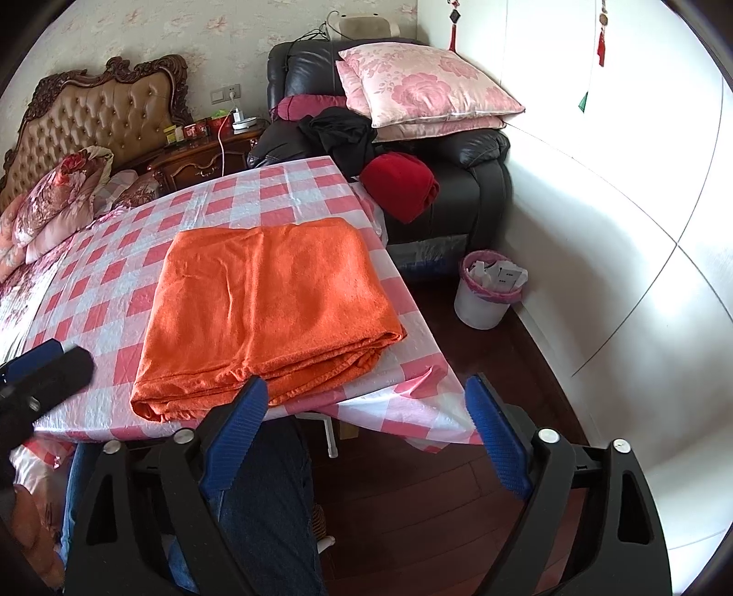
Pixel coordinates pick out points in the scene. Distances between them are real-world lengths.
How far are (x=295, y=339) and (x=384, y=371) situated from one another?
8.6 centimetres

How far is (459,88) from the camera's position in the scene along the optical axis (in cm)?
64.9

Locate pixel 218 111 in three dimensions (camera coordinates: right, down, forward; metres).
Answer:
(-0.780, -1.009, 1.063)

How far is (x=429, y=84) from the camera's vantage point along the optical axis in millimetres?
652

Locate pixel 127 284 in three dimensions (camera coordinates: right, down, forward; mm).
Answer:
(-386, -33, 331)

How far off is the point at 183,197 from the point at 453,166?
2.654ft

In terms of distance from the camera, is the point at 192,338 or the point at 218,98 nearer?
the point at 192,338

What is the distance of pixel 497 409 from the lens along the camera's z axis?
83 mm

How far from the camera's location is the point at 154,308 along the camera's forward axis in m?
0.277

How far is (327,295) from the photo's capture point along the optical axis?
290 mm

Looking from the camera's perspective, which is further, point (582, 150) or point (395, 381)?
point (582, 150)

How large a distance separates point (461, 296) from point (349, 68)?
98.1 cm

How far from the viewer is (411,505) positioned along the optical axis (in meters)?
0.617

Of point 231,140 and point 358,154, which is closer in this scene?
point 358,154

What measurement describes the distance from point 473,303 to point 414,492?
0.625 meters

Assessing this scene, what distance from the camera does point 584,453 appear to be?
6.1 cm

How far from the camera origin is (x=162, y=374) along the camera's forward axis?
0.208 meters

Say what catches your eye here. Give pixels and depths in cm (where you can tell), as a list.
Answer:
- black armchair (458, 151): 81.7 cm
- checked tablecloth (114, 271)
- white waste bin (485, 293): 84.0 cm
